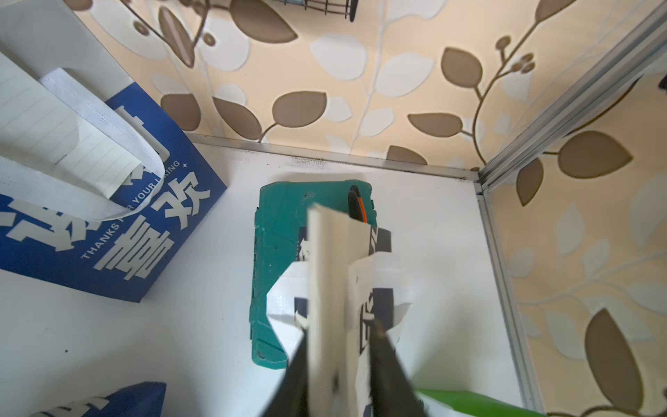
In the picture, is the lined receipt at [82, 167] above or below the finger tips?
The lined receipt at [82, 167] appears above the finger tips in the picture.
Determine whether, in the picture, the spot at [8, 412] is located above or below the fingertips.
The spot at [8, 412] appears below the fingertips in the picture.
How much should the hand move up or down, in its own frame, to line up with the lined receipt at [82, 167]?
Approximately 1.5 cm up.
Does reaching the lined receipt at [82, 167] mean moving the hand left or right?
Left, judging by the image.
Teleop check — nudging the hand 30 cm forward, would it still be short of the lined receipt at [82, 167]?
No.
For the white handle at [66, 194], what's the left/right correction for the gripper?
Probably 26.3 cm left.
